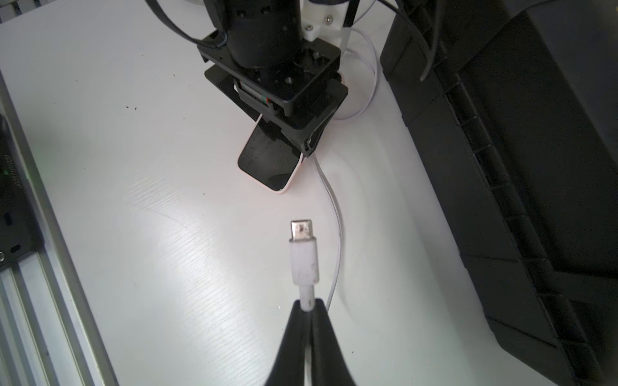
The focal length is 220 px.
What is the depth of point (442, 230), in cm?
28.8
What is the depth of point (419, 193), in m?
0.296
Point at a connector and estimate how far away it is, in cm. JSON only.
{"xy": [303, 243], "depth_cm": 7.8}
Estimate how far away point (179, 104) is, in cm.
30.2
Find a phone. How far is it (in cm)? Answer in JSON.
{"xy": [269, 160], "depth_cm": 27.1}
